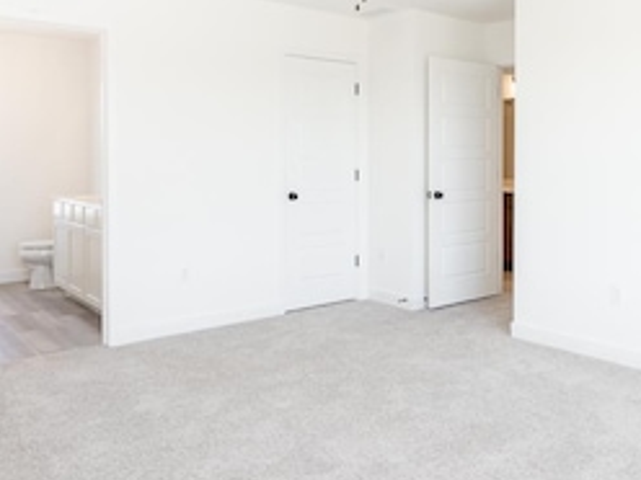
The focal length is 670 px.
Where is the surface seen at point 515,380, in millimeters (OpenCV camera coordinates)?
(1127, 786, 3771)

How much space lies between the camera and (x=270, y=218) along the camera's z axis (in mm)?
5398

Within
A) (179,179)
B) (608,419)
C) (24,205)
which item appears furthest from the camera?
(24,205)

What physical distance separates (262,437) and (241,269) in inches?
88.5

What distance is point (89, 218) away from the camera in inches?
232

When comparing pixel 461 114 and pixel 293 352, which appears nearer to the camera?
pixel 293 352

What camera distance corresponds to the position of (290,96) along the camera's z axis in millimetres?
5414

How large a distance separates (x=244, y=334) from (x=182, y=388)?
3.60 ft

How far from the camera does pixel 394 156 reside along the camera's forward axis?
555cm

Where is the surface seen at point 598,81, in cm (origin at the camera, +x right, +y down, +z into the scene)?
(175, -100, 392)

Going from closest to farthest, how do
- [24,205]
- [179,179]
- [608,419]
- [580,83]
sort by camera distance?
[608,419] → [580,83] → [179,179] → [24,205]

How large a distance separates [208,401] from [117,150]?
1.92 m

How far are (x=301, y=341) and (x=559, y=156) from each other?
7.03 feet

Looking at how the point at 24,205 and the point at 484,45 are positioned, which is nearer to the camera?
the point at 484,45

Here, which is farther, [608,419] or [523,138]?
[523,138]

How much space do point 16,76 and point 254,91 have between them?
128 inches

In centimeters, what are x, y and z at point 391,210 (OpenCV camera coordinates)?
(63, -27, 563)

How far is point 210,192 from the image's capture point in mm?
5109

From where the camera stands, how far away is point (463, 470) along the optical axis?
2755mm

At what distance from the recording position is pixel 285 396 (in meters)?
3.70

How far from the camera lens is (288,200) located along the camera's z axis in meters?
5.48

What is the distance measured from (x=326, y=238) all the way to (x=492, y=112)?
180 centimetres

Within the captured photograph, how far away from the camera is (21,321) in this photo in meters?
5.59
